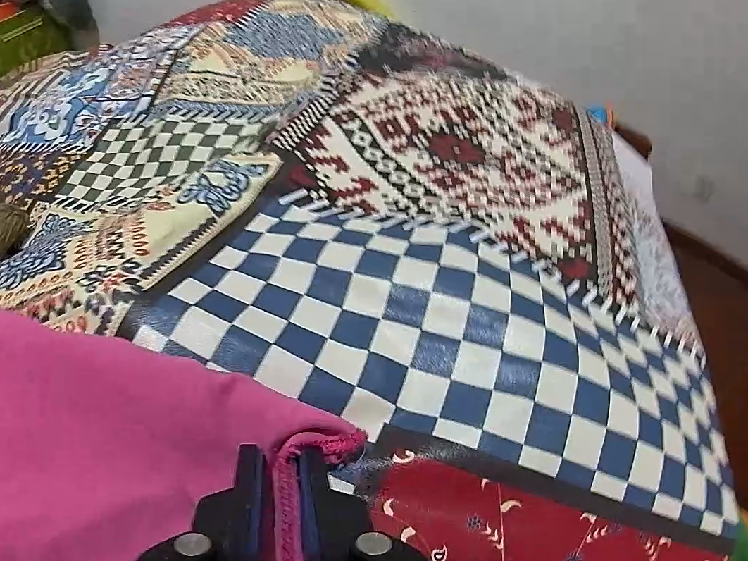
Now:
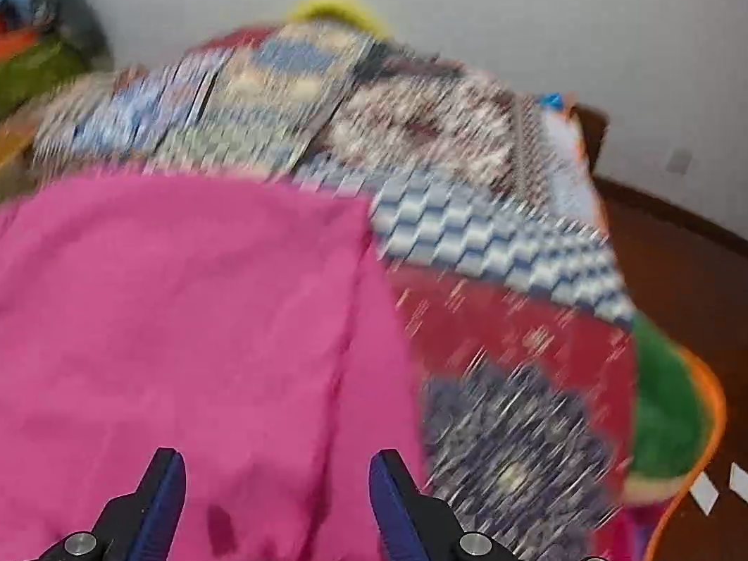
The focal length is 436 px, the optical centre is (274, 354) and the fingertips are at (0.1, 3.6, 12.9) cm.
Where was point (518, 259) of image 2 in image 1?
[615, 431]
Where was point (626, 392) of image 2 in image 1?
out of view
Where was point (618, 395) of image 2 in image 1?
out of view
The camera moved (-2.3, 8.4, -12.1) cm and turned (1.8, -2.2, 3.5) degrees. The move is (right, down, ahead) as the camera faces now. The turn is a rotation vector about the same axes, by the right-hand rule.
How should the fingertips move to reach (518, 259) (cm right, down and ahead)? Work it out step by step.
In image 1: (615, 431)
Lens distortion: too large to triangulate
Depth ≈ 24.7 cm
Right of the camera ≈ 15.9 cm
Down from the camera ≈ -6.2 cm
Offset = (right, down, depth) - fingertips = (15.9, -6.2, 24.7) - (0.1, 3.6, 12.9) = (15.8, -9.8, 11.8) cm
Between the fingers? no
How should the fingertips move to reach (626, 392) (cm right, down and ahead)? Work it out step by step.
In image 1: out of view, so can't triangulate
Depth ≈ 19.5 cm
Right of the camera ≈ 20.9 cm
Down from the camera ≈ 2.3 cm
Offset = (right, down, depth) - fingertips = (20.9, 2.3, 19.5) - (0.1, 3.6, 12.9) = (20.8, -1.3, 6.6) cm
Between the fingers? no
